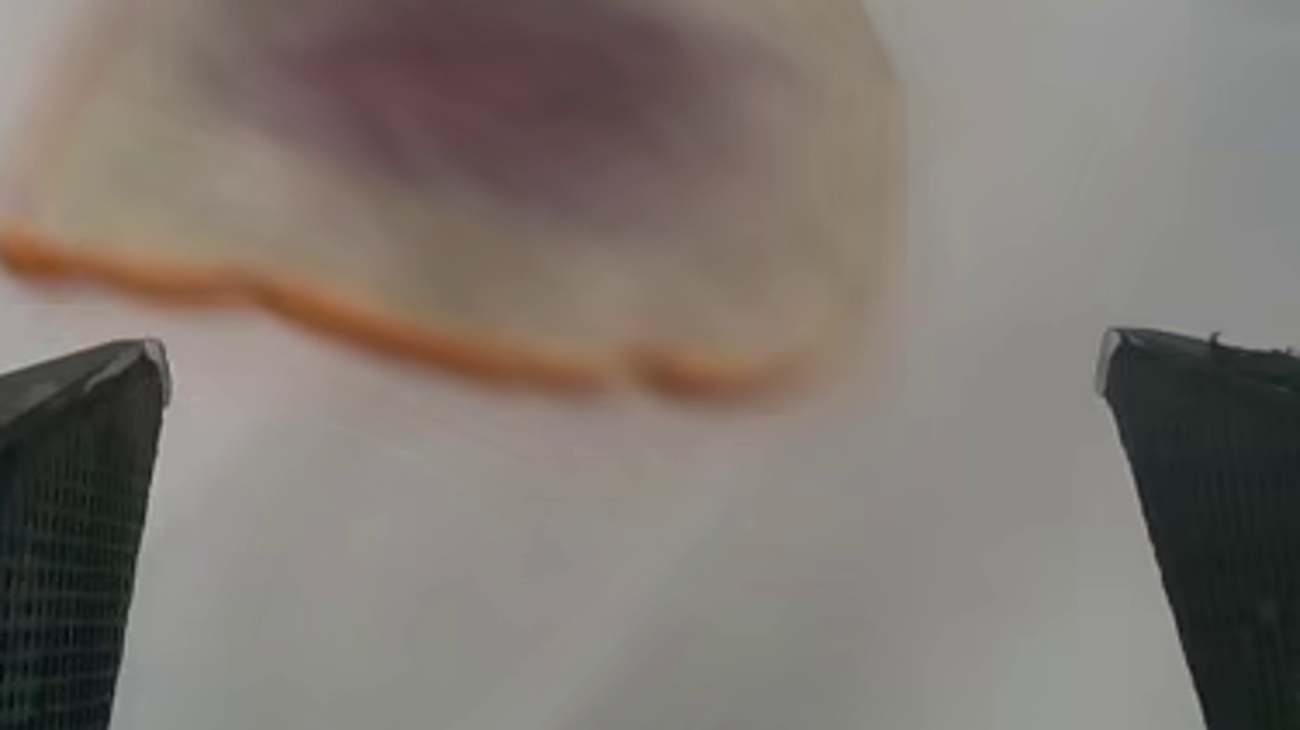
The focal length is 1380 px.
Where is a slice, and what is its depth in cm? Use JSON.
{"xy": [499, 112], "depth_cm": 21.5}
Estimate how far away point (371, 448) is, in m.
0.192
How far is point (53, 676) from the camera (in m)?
0.079
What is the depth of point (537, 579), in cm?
18.6
